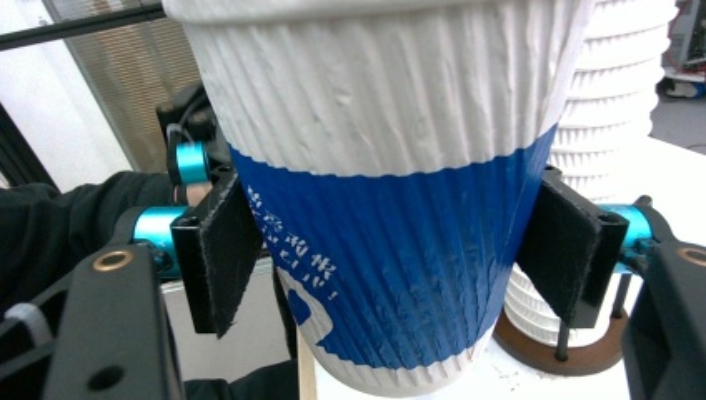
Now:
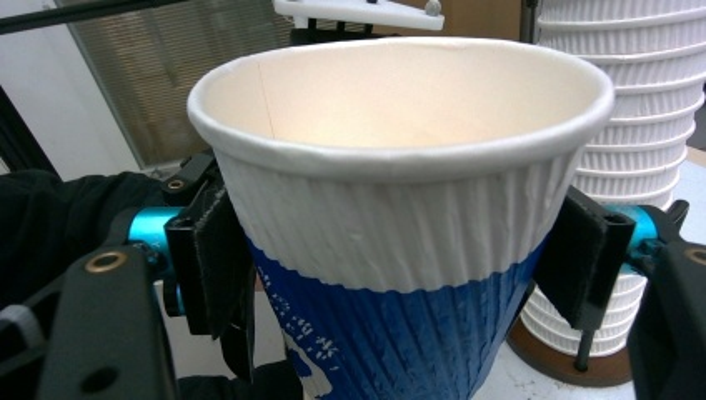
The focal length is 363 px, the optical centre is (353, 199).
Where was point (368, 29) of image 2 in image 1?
hidden
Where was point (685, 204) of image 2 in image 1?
[647, 199]
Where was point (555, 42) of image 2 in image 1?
hidden
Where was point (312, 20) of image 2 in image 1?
hidden
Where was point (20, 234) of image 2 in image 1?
[23, 244]
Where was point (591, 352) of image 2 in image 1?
[570, 343]
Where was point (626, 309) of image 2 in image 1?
hidden
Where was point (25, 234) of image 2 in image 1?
[28, 244]
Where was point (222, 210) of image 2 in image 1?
on the gripper
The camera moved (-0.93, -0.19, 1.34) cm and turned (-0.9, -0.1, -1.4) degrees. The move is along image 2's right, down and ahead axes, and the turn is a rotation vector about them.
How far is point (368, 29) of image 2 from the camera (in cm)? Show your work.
Match in image 1: hidden, so can't triangulate
Depth by eye ≈ 14.4 cm
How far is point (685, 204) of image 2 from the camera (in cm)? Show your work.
Match in image 1: (647, 199)
Lens distortion: small
Corrected for the turn = (647, 199) rotated by (0.9, 0.1, 1.4) degrees = (648, 200)
Shift in x = 648 - 685 = -37 px
Pixels from centre = 648 - 353 = 295 px
Depth = (focal length × move right - pixels from centre × move ahead) / shift = (363 × (-0.93) - 295 × 1.34) / (-37) = (-337.59 - 395.3) / (-37) = -732.89 / (-37) = 19.8 cm
